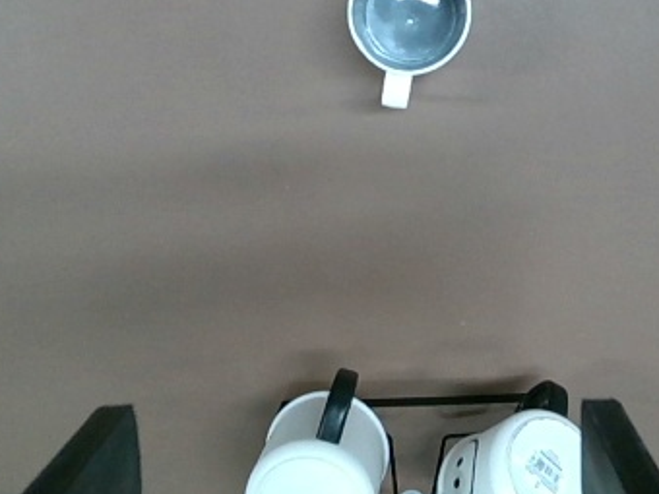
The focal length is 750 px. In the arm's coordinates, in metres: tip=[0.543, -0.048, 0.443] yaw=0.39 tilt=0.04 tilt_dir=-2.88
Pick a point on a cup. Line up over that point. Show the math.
Cup: pixel (313, 489)
Where the gripper would land: (412, 154)
Offset right in the picture ≈ -0.063 m
Offset up in the picture ≈ -0.198 m
Picture right, in the arm's axes = (cos(yaw), sin(yaw)) = (cos(0.39), sin(0.39)) = (0.925, 0.380)
Picture up, in the arm's axes = (-sin(yaw), cos(yaw)) = (-0.380, 0.925)
Move = offset right × picture right + offset up × picture up = -0.063 × (0.925, 0.380) + (-0.198) × (-0.380, 0.925) = (0.017, -0.207) m
New position = tip + move = (0.543, -0.048) + (0.017, -0.207) = (0.560, -0.255) m
Distance to move = √(0.017² + (-0.207)²) = 0.208 m
Already lined up (within 0.02 m)? 0.208 ≥ 0.02, so no
